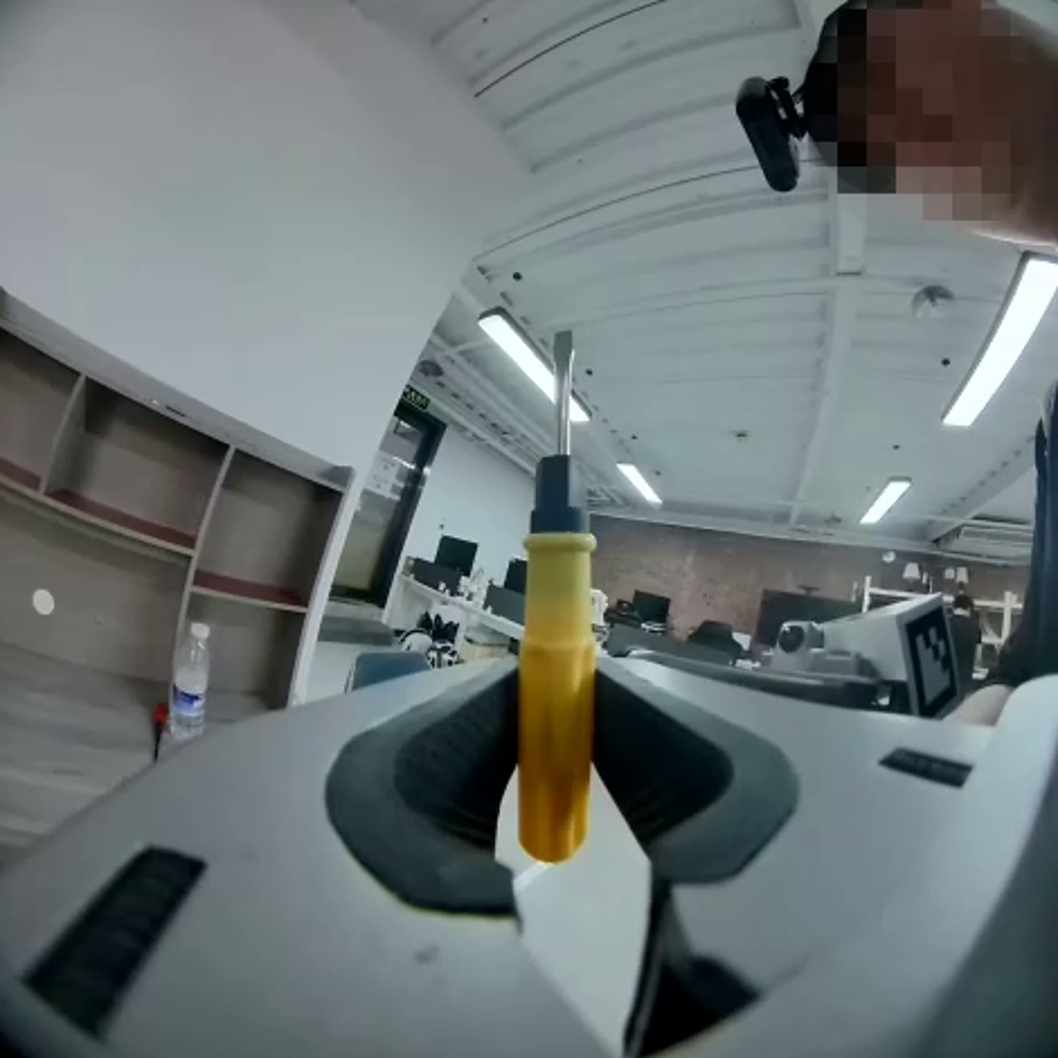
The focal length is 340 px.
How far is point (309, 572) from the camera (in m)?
0.656
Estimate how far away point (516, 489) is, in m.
5.186
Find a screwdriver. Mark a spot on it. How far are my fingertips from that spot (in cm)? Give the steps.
Where the fingertips would meet: at (576, 654), depth ≈ 11.0 cm
Screwdriver: at (554, 662), depth ≈ 9.0 cm
Ahead = object depth − fingertip depth = 9.0 − 11.0 = -2.0 cm
Right of the fingertips ≈ -0.7 cm
Down from the fingertips ≈ -0.7 cm
Straight-line distance = √(ahead² + right² + down²) = √((-2.0)² + (-0.7)² + (-0.7)²) = 2.2 cm
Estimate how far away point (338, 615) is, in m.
3.211
